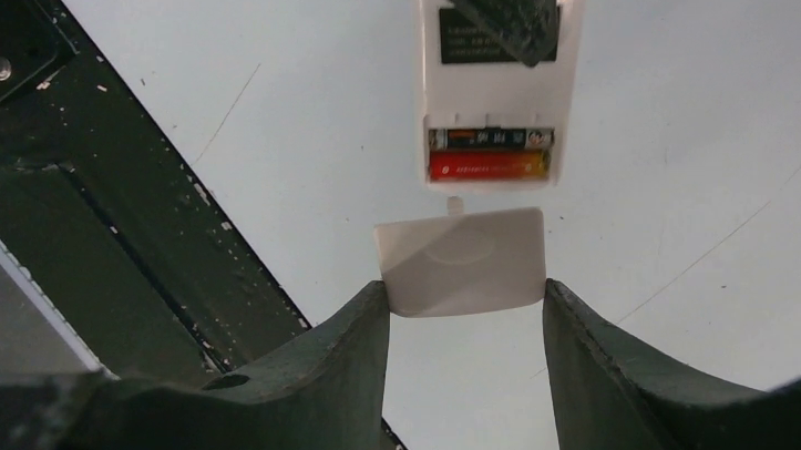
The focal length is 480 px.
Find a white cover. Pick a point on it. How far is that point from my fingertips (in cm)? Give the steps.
Where the fingertips would meet: at (467, 289), depth ~ 14.9 cm
White cover: at (462, 255), depth ~ 14.6 cm
Ahead = object depth - fingertip depth = 14.6 - 14.9 = -0.3 cm
Right of the fingertips ~ -0.2 cm
Down from the fingertips ~ -1.1 cm
Straight-line distance = sqrt(ahead**2 + right**2 + down**2) = sqrt((-0.3)**2 + (-0.2)**2 + (-1.1)**2) = 1.2 cm
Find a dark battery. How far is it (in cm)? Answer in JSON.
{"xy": [491, 139], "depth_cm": 16.7}
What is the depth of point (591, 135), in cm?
29.4
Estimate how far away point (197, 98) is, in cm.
28.8
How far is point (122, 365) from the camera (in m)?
0.298
